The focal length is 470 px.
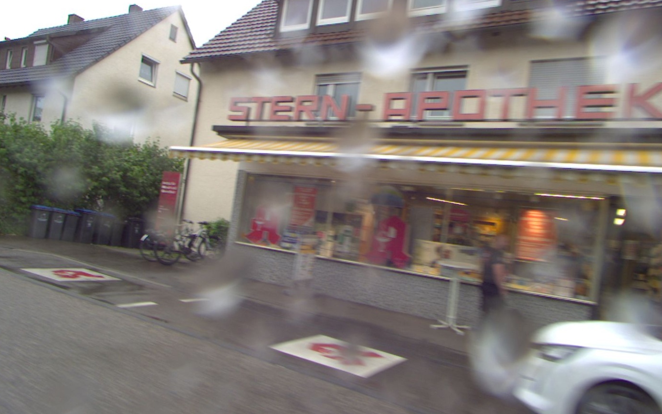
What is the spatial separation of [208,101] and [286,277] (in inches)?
285

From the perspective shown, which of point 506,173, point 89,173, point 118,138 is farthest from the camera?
point 118,138

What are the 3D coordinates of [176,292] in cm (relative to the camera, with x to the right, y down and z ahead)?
(-275, 147, 824)

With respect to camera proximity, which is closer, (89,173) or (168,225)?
(168,225)

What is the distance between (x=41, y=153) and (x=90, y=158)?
1.72 metres

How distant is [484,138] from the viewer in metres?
8.02

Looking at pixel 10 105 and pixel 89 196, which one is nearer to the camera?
pixel 89 196

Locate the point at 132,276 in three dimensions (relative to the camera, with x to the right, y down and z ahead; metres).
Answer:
(-3.96, 1.34, 9.22)

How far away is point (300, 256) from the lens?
935 centimetres

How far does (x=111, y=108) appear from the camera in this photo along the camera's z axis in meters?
20.4

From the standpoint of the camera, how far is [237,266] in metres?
11.1

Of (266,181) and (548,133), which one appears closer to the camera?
(548,133)

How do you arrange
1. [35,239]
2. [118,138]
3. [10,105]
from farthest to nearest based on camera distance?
[10,105]
[118,138]
[35,239]

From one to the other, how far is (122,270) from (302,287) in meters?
3.90

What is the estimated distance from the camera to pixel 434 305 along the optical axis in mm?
8753

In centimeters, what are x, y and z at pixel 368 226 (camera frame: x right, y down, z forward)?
(80, 41, 1014)

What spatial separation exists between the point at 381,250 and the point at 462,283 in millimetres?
1797

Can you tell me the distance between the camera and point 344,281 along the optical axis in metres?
9.71

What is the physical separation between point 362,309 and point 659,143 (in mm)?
5369

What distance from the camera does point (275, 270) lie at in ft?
34.8

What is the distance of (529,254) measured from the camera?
831 cm

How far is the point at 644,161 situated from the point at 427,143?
3418 millimetres

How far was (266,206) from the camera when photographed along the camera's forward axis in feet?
36.5
